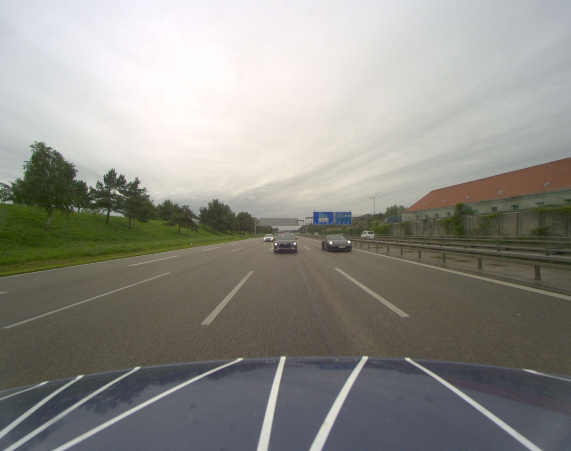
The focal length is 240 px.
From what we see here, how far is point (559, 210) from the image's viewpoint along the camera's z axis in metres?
24.9

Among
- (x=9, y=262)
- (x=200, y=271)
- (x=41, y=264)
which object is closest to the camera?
(x=200, y=271)

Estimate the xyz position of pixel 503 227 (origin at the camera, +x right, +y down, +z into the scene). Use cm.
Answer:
(2838, 38, 3177)

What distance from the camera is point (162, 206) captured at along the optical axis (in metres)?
78.9

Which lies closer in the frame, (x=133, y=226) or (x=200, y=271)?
(x=200, y=271)

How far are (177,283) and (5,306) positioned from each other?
4119 millimetres

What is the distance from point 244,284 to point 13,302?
6.34 meters

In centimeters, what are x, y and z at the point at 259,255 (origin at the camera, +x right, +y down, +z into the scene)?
(-194, 229, 1802)

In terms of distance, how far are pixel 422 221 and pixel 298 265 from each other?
47940mm

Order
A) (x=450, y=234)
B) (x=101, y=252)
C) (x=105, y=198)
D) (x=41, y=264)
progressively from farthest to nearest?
(x=450, y=234) → (x=105, y=198) → (x=101, y=252) → (x=41, y=264)

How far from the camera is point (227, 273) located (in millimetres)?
10431

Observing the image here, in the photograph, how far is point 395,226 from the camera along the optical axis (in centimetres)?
6393

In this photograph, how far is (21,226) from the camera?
2483cm

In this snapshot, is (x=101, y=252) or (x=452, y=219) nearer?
(x=101, y=252)

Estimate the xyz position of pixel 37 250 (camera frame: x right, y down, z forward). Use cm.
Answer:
(-1856, 192, 1793)

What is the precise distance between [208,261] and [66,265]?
1022cm

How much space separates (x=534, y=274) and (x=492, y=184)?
47.7 meters

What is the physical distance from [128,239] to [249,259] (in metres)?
26.7

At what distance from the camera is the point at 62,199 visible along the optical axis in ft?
87.5

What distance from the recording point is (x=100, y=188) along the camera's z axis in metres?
38.2

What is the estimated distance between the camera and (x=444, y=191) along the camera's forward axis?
2241 inches

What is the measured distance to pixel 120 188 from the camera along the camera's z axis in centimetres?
4043

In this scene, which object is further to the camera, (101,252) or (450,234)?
(450,234)
